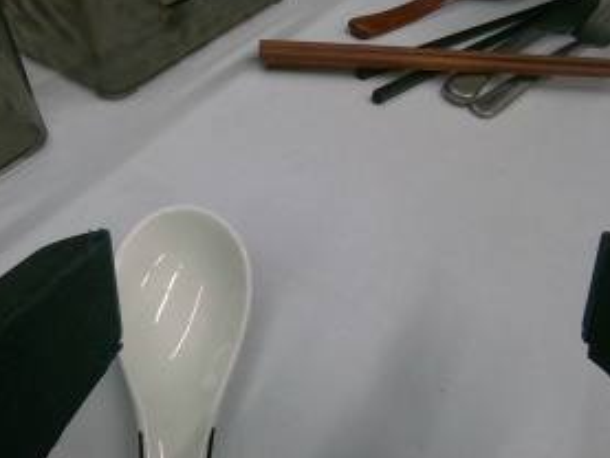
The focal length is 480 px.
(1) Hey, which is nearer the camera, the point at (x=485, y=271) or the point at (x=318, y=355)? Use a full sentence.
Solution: Of the point at (x=318, y=355) and the point at (x=485, y=271), the one nearer the lens is the point at (x=318, y=355).
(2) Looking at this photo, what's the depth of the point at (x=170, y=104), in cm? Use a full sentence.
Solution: The distance from the camera to the point at (x=170, y=104) is 22.5 cm.
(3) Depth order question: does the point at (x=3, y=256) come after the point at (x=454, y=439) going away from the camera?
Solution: yep
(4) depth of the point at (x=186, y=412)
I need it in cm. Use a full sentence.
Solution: In this image, the depth of the point at (x=186, y=412) is roughly 12.7 cm.
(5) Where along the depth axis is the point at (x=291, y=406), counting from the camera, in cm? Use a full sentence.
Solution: From the viewpoint of this photo, the point at (x=291, y=406) is 14.4 cm away.
